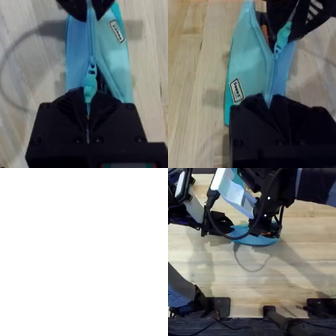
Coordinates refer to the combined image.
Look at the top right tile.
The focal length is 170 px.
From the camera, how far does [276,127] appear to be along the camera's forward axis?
0.129 metres

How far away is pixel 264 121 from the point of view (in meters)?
0.134

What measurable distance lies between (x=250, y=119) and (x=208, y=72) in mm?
192

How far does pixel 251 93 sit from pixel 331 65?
20.1 cm

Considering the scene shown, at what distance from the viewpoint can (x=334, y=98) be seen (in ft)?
1.009

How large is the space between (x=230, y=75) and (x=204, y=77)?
6.6cm

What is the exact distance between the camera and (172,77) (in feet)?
0.940

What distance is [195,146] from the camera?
0.233m

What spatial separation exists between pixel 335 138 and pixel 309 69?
0.230 metres

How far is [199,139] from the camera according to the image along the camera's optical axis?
23.8 cm

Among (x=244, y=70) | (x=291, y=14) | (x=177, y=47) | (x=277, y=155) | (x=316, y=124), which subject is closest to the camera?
(x=277, y=155)

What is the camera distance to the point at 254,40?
22.5 cm

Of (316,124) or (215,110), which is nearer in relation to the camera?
(316,124)

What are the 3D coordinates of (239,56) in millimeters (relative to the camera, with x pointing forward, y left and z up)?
(239, 18, 38)

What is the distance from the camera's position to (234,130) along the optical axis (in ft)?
0.395

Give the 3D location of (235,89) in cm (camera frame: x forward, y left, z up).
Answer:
(24.2, 2.4, -0.8)

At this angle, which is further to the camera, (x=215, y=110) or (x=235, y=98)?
(x=215, y=110)
